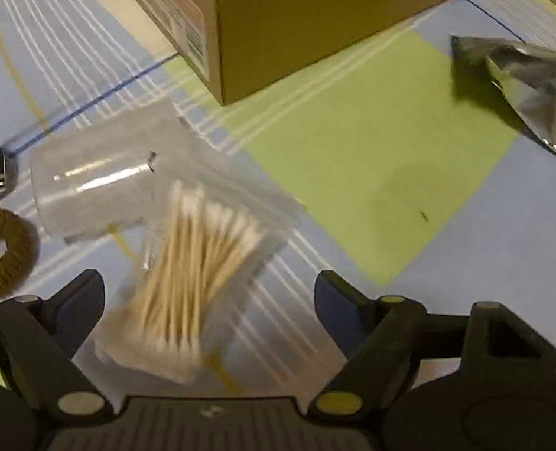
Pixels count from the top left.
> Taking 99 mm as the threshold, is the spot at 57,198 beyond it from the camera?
Yep.
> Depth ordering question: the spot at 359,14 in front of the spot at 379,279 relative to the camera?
Nope.
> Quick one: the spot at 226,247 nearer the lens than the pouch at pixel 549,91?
Yep.
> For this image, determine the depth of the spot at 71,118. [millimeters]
220 mm.
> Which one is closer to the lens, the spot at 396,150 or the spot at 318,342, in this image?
The spot at 318,342.
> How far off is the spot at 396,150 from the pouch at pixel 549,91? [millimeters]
99 mm.
